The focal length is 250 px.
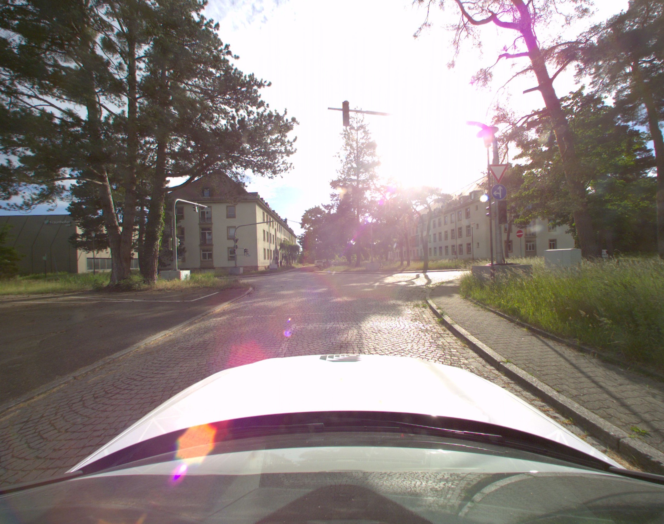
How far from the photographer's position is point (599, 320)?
157 inches

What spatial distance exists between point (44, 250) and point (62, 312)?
4945cm

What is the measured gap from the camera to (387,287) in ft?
44.8

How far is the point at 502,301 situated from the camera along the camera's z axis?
20.1ft

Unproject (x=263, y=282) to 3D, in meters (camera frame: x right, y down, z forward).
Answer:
(-5.78, 1.69, 19.77)

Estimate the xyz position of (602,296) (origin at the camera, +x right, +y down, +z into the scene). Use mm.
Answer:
(4252, 575, 3980)

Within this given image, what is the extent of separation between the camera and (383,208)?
25860 millimetres

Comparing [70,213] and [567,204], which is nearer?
[567,204]

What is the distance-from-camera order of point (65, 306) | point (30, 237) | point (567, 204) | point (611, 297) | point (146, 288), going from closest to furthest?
point (611, 297) < point (65, 306) < point (567, 204) < point (146, 288) < point (30, 237)

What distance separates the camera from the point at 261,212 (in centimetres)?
4553

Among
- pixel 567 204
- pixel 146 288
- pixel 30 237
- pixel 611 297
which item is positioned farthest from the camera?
pixel 30 237

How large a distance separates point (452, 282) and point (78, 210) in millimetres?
41813

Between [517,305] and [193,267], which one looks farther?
[193,267]

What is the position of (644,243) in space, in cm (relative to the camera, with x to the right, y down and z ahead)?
(8284, -440, 6679)

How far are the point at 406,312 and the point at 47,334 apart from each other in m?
8.68

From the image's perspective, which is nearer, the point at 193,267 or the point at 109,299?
the point at 109,299

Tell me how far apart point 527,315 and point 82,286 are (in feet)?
66.5

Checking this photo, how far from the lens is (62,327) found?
612 cm

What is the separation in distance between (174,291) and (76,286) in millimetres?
6021

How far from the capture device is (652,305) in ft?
11.9

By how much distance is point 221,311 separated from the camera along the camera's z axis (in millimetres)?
8306

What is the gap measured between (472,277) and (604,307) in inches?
237

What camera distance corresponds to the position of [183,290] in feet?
43.9
